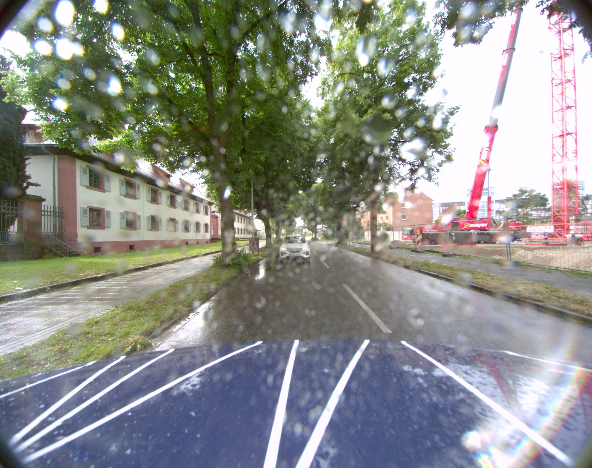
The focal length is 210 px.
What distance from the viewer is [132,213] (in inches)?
755

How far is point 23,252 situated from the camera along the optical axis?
11486 millimetres

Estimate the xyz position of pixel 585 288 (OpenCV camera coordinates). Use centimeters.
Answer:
(788, 143, 568)

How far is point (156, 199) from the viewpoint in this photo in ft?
74.3

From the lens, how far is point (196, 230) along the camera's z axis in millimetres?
31154

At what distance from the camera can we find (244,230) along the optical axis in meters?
58.4

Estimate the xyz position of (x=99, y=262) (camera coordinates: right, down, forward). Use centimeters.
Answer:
(-997, 130, 1049)

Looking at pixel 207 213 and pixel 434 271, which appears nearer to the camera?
pixel 434 271

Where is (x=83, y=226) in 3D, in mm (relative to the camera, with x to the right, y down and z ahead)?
(-15198, -697, 14760)

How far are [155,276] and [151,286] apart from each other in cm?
186

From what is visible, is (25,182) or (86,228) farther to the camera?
(86,228)

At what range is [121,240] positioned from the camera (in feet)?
59.2

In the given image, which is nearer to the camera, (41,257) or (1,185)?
(1,185)

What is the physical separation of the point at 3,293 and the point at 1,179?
10.6 meters

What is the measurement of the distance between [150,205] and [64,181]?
7.91 m

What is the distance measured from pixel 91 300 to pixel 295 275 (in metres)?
5.92

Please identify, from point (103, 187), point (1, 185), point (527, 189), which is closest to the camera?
point (1, 185)

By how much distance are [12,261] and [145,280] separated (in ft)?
34.8

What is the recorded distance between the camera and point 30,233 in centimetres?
1180

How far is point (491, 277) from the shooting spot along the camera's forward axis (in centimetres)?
701

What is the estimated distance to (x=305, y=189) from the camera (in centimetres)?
3165

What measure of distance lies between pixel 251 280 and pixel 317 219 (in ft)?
176

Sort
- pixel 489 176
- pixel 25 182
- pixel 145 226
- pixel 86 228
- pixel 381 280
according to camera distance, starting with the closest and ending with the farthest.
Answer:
pixel 381 280
pixel 25 182
pixel 86 228
pixel 145 226
pixel 489 176
